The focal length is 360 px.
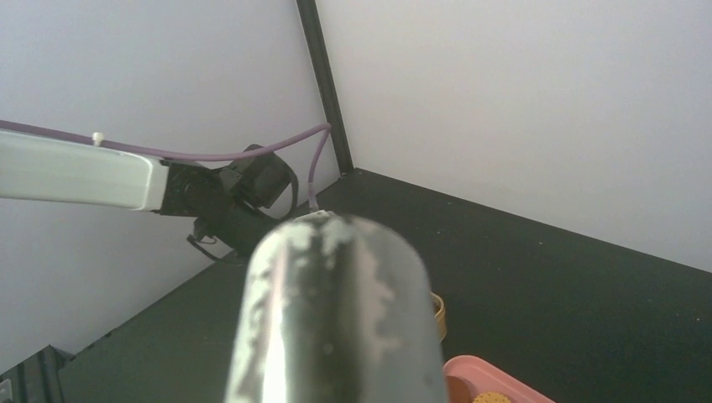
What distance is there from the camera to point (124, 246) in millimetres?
682

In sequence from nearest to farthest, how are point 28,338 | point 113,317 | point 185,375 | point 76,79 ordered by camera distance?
point 185,375
point 76,79
point 28,338
point 113,317

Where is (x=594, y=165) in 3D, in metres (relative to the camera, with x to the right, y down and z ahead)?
(0.367, -0.056, 0.545)

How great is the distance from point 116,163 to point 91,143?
0.131 feet

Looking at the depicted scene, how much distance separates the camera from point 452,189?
776 millimetres

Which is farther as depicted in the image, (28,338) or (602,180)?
(28,338)

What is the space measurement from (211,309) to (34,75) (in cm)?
44.9

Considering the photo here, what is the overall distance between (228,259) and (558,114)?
64.7 centimetres

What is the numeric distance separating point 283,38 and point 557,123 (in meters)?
0.573

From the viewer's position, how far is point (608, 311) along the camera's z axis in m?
0.472

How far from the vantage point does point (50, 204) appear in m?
0.588

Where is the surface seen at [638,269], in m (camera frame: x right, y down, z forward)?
(0.412, 0.097, 0.517)

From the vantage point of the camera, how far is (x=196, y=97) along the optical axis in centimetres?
70.1

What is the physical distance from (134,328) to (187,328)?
4.30 inches

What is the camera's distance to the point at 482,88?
611mm

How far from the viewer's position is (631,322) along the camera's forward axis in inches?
17.87

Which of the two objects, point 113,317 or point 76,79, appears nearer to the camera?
point 76,79

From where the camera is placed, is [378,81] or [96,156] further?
[378,81]

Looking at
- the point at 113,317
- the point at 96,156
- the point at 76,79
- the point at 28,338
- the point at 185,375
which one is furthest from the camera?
the point at 113,317

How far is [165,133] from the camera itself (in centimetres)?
68.0

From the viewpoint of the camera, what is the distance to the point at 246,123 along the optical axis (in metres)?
0.788

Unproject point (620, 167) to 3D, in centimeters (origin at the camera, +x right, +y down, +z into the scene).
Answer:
(38.8, -5.1, 52.1)

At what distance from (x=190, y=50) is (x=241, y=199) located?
15.47 inches
